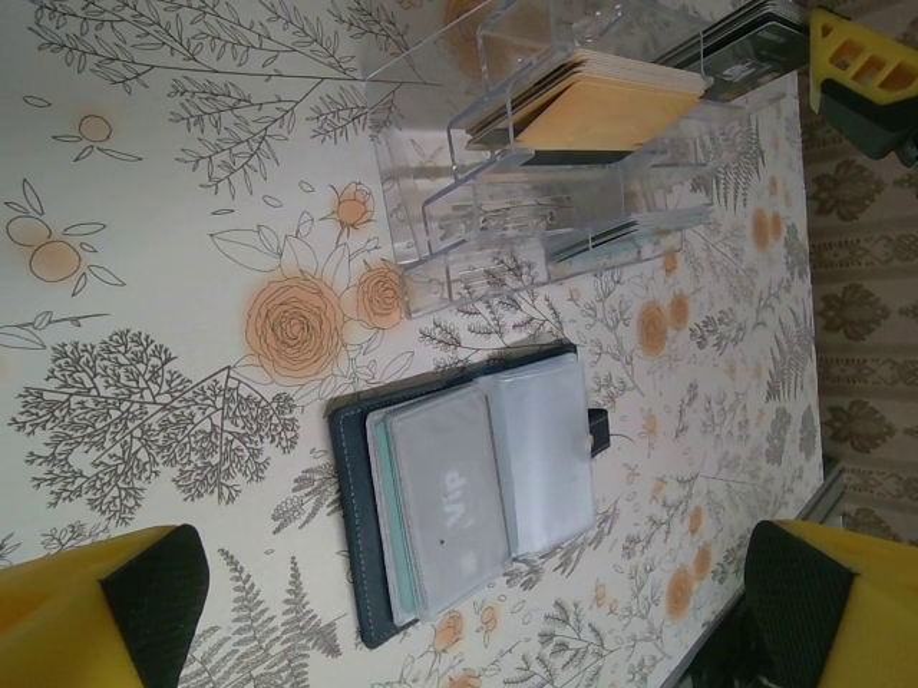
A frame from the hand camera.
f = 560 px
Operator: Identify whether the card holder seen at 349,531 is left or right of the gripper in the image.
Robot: left
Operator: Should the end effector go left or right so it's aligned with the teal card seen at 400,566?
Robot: left
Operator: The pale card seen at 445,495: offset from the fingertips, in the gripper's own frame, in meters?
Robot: 0.010 meters left / 0.096 meters down / 0.124 meters forward
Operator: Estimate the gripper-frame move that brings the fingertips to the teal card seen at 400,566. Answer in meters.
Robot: 0.029 meters left / 0.115 meters down / 0.101 meters forward
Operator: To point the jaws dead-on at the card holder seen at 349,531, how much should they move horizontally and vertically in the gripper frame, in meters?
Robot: 0.048 meters left / 0.092 meters down
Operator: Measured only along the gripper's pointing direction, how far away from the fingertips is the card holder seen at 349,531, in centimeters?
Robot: approximately 9.8 centimeters
